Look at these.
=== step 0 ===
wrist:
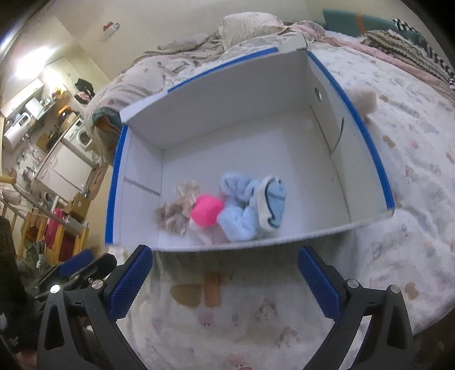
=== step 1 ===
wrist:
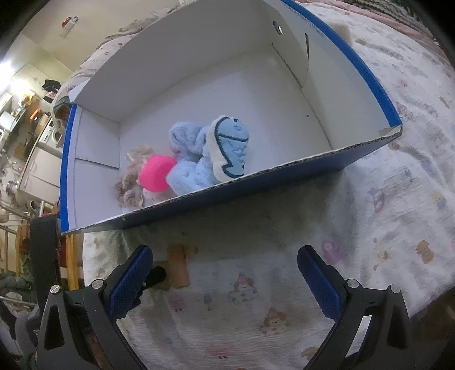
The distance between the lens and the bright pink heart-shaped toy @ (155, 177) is 18.2 cm.
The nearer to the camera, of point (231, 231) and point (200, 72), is point (231, 231).
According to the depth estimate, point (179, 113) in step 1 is 23.6 cm from the camera.
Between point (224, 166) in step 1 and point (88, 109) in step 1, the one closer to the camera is point (224, 166) in step 1.
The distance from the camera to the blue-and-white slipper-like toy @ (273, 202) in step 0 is 19.5 cm.
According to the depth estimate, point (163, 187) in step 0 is 34.6 cm from the camera.
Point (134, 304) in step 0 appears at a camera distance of 25.3 cm.
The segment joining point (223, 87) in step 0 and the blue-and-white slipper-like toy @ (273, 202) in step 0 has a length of 18.8 cm.
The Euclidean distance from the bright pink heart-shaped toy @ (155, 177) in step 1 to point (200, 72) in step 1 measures 19.2 cm.
